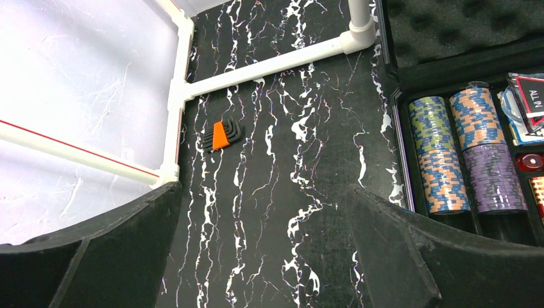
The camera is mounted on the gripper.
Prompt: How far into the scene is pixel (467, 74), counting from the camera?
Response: 0.309m

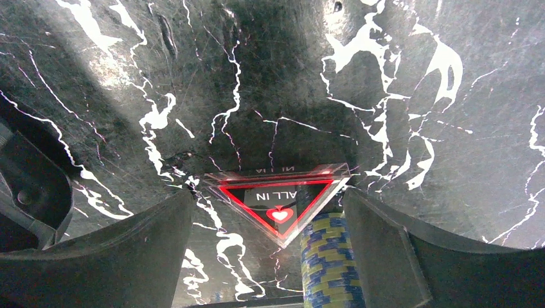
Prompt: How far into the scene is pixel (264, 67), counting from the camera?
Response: 0.103m

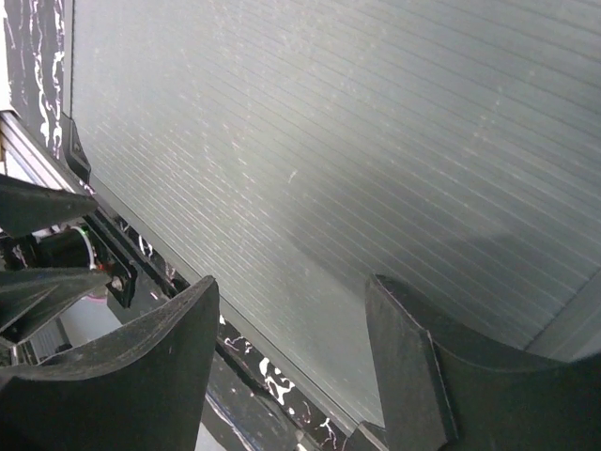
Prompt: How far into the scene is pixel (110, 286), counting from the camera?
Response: 0.545m

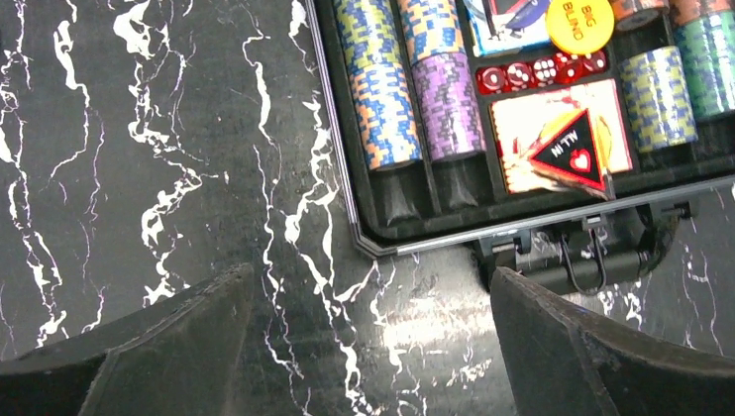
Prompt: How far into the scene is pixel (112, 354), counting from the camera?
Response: 0.073m

